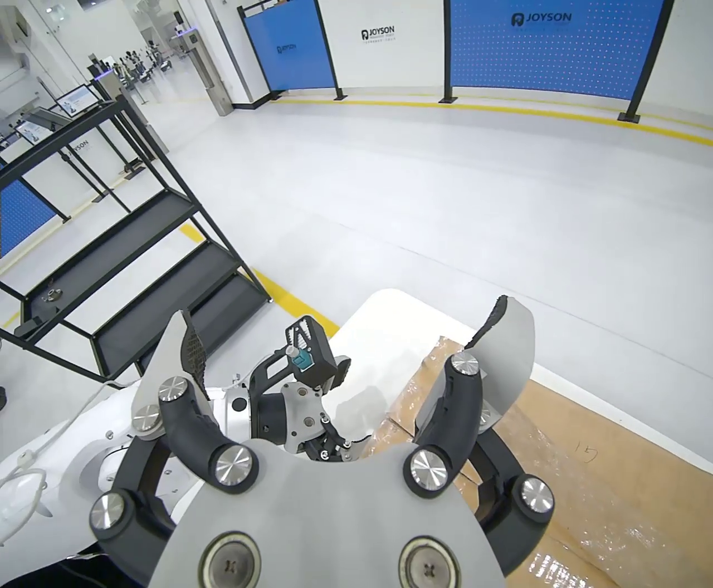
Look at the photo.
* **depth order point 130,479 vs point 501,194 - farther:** point 501,194
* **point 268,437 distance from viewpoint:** 27.7 centimetres
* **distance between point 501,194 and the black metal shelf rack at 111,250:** 192.9 centimetres
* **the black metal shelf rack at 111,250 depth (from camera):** 94.8 centimetres
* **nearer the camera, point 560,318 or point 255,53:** point 560,318
